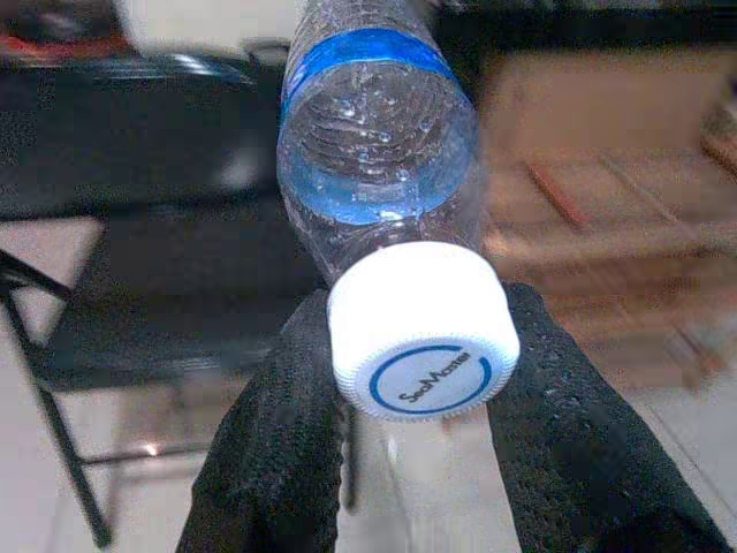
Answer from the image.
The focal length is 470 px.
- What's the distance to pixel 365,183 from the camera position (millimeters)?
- I'd estimate 93 mm.
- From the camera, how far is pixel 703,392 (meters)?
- Estimated at 1.003 m.
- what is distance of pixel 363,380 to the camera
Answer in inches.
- I'd say 2.7 in.
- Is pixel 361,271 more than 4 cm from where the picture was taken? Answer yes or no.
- yes
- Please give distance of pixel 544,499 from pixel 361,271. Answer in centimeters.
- Just about 4.2 cm.
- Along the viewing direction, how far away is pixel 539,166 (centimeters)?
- About 81.3 cm from the camera.
